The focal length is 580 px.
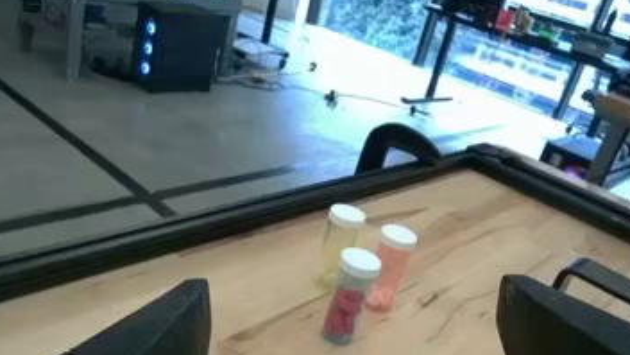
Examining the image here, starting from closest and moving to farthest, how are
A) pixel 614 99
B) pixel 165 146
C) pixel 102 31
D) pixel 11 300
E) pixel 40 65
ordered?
pixel 11 300 < pixel 614 99 < pixel 165 146 < pixel 40 65 < pixel 102 31

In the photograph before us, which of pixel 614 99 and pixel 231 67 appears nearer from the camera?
pixel 614 99

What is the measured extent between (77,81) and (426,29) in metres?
2.54

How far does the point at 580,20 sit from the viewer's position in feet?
12.32

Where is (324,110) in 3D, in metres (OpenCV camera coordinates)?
(0.057, -0.409, 3.586)

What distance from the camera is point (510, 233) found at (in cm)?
62.9

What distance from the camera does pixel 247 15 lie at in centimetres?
464.0

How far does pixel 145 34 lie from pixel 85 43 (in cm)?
69.5

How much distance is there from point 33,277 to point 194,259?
0.12 m

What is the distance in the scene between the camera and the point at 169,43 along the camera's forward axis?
3.15 metres

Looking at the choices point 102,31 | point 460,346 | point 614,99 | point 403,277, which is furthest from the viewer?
point 102,31

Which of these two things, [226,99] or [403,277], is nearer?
[403,277]

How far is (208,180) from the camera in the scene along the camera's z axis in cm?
238.0

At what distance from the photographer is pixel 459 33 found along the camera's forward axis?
4.17 meters

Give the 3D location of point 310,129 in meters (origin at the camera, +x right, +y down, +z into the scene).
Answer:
(-0.027, -0.259, 3.225)

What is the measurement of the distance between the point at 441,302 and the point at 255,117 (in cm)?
281.5

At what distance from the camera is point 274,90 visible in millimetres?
3726

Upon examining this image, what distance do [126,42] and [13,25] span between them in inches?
28.13

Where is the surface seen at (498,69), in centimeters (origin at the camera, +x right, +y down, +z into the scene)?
(129.9, -76.5, 417.5)

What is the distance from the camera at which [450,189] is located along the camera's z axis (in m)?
0.71

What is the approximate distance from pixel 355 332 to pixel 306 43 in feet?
14.58

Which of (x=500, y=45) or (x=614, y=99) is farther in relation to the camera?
(x=500, y=45)

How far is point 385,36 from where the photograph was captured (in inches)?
182.55
